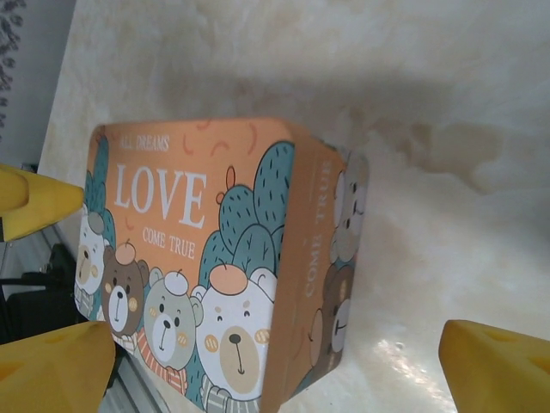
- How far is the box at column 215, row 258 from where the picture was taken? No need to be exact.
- 6 inches
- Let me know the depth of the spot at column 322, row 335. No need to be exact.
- 6 inches
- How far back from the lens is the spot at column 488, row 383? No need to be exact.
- 3 inches
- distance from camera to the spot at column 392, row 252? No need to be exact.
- 7 inches
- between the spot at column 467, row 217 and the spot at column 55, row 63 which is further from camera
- the spot at column 55, row 63
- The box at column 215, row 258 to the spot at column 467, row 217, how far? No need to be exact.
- 4 inches
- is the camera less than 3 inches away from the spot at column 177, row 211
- no
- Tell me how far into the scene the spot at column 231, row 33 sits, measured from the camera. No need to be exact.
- 10 inches
